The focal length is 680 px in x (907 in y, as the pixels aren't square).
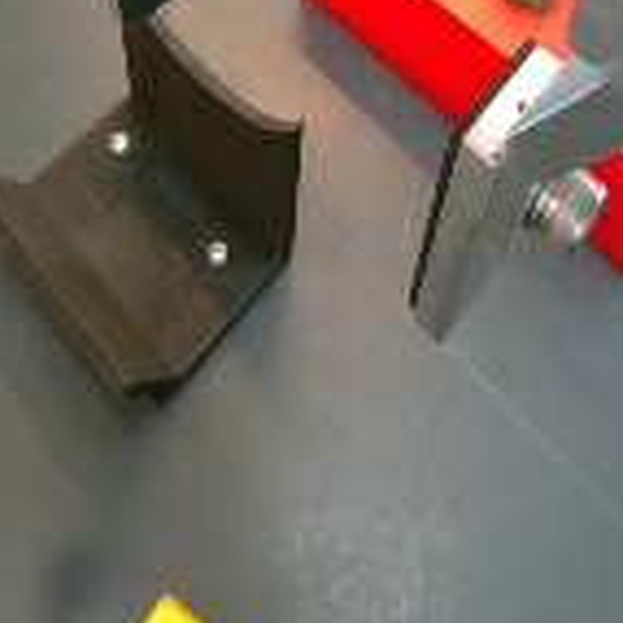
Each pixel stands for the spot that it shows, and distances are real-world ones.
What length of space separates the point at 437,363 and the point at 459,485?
0.045 metres

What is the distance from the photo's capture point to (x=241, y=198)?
1.104ft

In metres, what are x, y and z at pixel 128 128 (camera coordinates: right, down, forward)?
(-0.100, -0.075, 0.359)

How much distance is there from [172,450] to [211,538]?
1.34 inches

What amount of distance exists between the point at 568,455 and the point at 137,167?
0.232 meters

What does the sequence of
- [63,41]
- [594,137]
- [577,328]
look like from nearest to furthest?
[594,137] < [577,328] < [63,41]

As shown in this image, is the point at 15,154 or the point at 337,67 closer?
the point at 15,154

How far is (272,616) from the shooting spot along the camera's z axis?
0.276 m

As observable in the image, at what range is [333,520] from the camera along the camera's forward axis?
29.3 centimetres

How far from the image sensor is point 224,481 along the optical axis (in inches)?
11.63

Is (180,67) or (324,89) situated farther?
(324,89)

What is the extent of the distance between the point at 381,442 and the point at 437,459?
25 mm

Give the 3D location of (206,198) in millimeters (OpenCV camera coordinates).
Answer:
(-54, -44, 345)

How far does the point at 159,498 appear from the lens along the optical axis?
289mm

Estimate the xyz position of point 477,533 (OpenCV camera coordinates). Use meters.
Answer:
(0.069, 0.070, 0.297)

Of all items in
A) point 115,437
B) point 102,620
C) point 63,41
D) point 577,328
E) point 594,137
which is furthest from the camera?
point 63,41

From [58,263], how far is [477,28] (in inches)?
8.86

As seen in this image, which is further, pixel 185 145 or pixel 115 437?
pixel 185 145

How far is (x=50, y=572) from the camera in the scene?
0.273 meters

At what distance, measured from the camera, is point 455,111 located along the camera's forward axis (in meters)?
0.385

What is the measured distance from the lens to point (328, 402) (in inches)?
12.37

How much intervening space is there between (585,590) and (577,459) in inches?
1.69

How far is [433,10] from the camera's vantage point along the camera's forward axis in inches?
14.20
